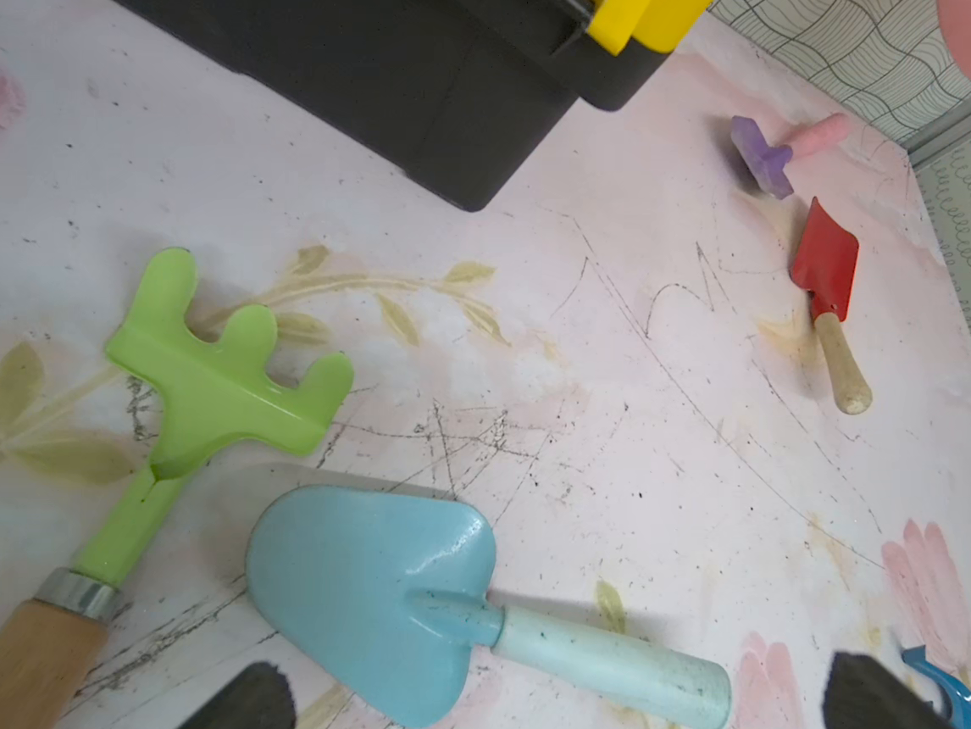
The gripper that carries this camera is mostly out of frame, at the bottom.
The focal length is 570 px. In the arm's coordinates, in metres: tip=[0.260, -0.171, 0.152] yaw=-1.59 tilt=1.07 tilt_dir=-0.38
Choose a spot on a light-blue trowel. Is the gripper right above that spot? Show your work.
Light-blue trowel: at (371, 594)
Spot straight below the gripper: (357, 694)
Gap right in the picture ≈ 0.000 m
Gap up in the picture ≈ 0.029 m
Picture right, in the arm's axes = (cos(yaw), sin(yaw)) = (cos(-1.59), sin(-1.59)) = (-0.019, -1.000)
Picture up, in the arm's axes = (-sin(yaw), cos(yaw)) = (1.000, -0.019)
Move = gap right * picture right + gap up * picture up = 0.000 * (-0.019, -1.000) + 0.029 * (1.000, -0.019) = (0.029, -0.001) m
Goal = tip + move = (0.260, -0.171) + (0.029, -0.001) = (0.289, -0.172) m
Distance to move = sqrt(0.029^2 + (-0.001)^2) = 0.029 m
Lined up (within 0.02 m)? 0.029 >= 0.02, so no
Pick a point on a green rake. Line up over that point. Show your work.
Green rake: at (224, 382)
Spot straight below the gripper: (357, 694)
Gap right in the picture ≈ -0.061 m
Gap up in the picture ≈ 0.089 m
Picture right, in the arm's axes = (cos(yaw), sin(yaw)) = (cos(-1.59), sin(-1.59)) = (-0.019, -1.000)
Picture up, in the arm's axes = (-sin(yaw), cos(yaw)) = (1.000, -0.019)
Move = gap right * picture right + gap up * picture up = -0.061 * (-0.019, -1.000) + 0.089 * (1.000, -0.019) = (0.090, 0.059) m
Goal = tip + move = (0.260, -0.171) + (0.090, 0.059) = (0.350, -0.112) m
Distance to move = sqrt(0.090^2 + 0.059^2) = 0.108 m
Already lined up (within 0.02 m)? 0.108 >= 0.02, so no
